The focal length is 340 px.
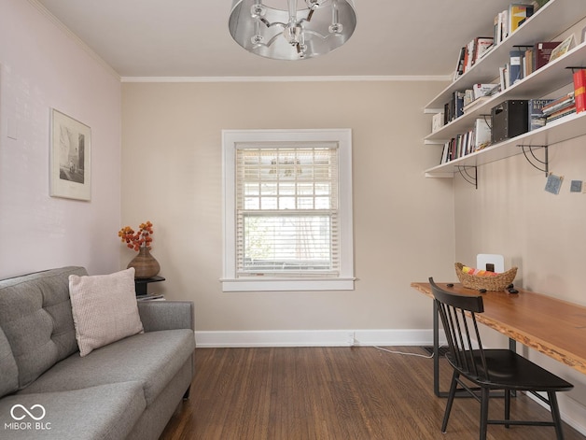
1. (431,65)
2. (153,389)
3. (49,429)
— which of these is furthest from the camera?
(431,65)

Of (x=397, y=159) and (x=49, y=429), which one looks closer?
(x=49, y=429)

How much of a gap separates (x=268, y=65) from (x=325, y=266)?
83.2 inches

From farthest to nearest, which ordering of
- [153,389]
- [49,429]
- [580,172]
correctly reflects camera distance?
1. [580,172]
2. [153,389]
3. [49,429]

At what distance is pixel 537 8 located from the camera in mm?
2228

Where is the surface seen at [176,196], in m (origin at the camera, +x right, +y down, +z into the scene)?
(-1.23, -0.25, 3.55)

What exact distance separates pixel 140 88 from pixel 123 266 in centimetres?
190

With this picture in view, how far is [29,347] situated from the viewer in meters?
1.69

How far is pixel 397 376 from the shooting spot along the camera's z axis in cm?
279

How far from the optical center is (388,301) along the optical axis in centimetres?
355

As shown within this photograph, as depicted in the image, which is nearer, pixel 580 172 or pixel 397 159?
pixel 580 172

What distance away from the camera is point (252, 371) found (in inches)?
115

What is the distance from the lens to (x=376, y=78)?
3.58 metres

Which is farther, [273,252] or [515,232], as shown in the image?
[273,252]

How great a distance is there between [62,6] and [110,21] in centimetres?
31

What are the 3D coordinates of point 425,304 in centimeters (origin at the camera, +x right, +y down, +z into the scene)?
(139, 88, 355)

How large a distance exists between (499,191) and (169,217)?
123 inches

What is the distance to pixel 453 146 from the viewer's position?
3099mm

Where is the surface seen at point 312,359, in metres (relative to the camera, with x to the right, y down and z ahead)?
(0.18, 1.31, 3.16)

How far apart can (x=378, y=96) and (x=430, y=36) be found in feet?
2.69

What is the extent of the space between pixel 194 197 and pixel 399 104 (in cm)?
240

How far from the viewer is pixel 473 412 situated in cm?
227

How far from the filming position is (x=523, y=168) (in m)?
2.53
